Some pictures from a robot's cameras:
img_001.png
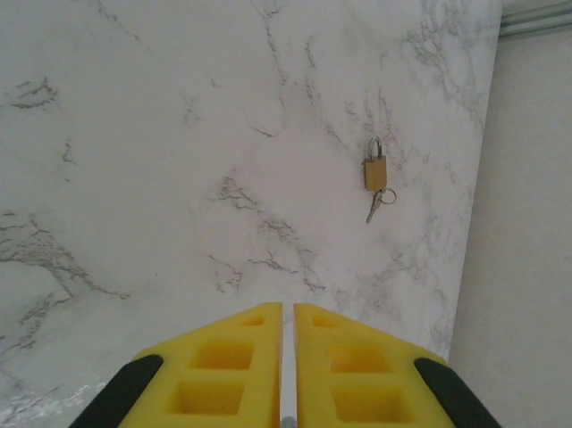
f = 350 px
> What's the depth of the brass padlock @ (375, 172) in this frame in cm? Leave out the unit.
28.2
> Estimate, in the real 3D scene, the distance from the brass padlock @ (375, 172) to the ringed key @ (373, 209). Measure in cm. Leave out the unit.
3.7
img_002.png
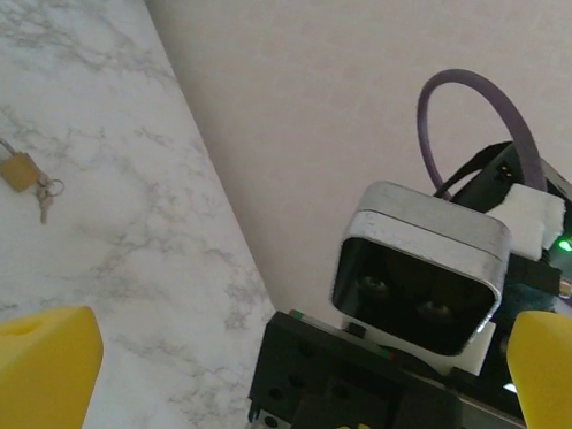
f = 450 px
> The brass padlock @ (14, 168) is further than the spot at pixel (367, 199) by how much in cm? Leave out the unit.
21.6
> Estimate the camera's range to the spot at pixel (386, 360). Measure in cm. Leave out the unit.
15.5
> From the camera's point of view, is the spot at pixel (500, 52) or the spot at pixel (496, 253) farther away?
spot at pixel (500, 52)
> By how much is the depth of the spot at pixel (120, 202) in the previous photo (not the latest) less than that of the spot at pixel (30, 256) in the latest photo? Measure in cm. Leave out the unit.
19.8
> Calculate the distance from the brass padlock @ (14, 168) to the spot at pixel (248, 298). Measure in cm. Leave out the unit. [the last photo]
38.4
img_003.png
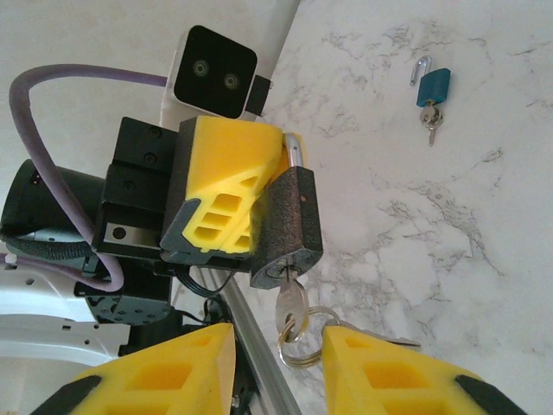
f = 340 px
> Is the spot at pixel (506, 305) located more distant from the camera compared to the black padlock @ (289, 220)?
yes
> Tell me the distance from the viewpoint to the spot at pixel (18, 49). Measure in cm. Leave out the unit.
52.1
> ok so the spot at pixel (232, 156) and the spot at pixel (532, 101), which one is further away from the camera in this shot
spot at pixel (532, 101)
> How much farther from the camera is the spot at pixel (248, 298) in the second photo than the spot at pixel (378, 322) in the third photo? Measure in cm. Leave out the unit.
38.5
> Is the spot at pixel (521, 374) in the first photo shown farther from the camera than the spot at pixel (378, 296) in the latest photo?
yes
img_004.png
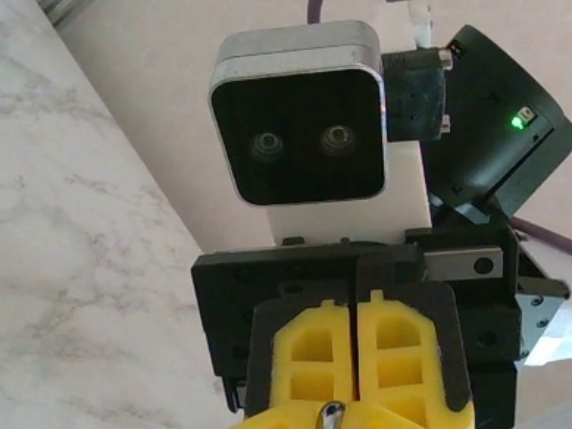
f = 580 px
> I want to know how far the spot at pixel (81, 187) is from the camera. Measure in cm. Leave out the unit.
61.5
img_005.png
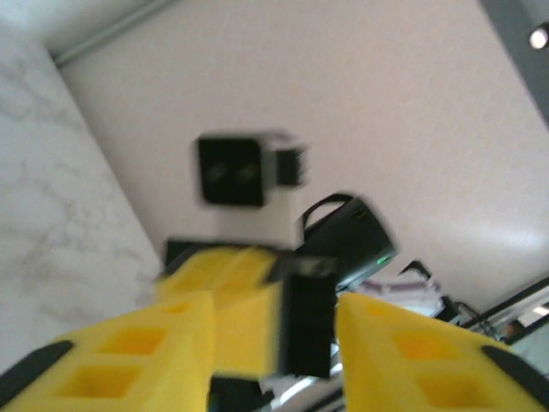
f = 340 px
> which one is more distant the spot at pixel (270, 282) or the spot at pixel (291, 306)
spot at pixel (291, 306)
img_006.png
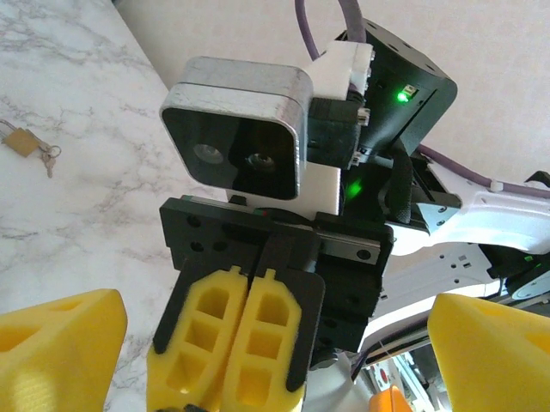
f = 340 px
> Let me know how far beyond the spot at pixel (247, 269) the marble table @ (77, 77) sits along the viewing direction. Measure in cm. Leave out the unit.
36.1
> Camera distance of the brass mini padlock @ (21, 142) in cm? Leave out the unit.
34.3
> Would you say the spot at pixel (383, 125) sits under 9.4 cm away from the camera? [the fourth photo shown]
no
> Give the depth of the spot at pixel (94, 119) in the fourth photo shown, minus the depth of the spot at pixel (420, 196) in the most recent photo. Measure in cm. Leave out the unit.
52.0
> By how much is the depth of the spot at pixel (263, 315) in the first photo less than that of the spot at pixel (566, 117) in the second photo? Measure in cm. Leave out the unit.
58.1
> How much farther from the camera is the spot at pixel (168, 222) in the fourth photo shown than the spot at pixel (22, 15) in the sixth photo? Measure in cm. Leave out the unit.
28.7
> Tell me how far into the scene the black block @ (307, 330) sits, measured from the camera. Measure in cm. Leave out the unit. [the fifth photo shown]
17.4
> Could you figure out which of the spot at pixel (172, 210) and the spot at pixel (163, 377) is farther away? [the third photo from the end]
spot at pixel (172, 210)
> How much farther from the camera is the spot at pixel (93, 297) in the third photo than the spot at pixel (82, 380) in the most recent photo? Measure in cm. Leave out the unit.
18.9
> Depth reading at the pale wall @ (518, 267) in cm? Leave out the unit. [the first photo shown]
59.4
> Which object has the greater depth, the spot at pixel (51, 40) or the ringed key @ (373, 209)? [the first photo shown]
ringed key @ (373, 209)
